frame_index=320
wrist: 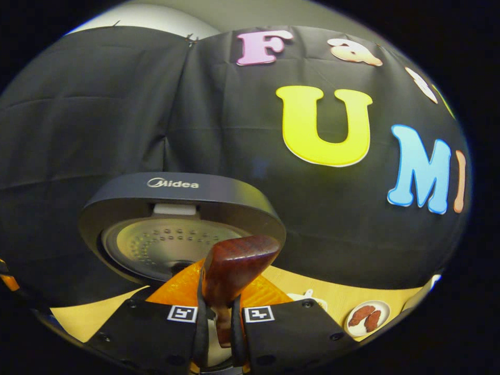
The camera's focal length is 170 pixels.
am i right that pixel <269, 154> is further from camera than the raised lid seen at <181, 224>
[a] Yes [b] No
[a]

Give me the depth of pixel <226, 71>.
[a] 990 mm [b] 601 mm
[b]

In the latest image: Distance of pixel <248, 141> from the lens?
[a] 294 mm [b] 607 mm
[b]

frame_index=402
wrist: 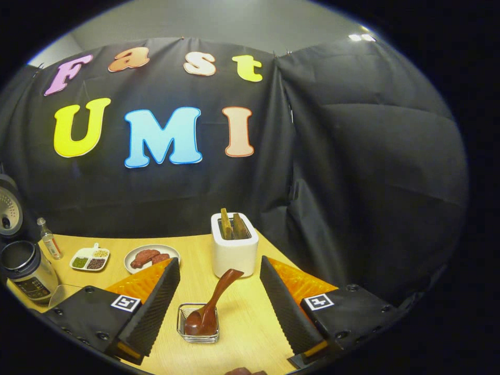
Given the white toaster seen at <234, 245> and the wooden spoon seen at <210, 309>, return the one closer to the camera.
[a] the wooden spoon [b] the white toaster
[a]

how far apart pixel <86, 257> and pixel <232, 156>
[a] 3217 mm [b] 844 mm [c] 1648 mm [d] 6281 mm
[b]

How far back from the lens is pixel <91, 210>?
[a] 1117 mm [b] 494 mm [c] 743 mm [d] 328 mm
[b]

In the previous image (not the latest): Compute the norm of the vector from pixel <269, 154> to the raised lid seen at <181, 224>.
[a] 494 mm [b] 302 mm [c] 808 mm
[a]

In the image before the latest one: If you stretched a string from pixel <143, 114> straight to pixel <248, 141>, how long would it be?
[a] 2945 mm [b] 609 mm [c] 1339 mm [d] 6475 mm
[b]

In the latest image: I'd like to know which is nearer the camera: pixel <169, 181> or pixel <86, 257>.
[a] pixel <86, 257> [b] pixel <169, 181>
[a]

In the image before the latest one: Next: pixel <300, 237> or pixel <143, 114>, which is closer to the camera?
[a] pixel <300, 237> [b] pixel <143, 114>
[a]

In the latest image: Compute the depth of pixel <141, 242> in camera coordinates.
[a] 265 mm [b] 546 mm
[b]

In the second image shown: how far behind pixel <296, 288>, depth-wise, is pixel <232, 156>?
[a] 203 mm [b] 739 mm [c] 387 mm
[b]

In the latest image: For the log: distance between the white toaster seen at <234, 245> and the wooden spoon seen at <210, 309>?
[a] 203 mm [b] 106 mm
[a]

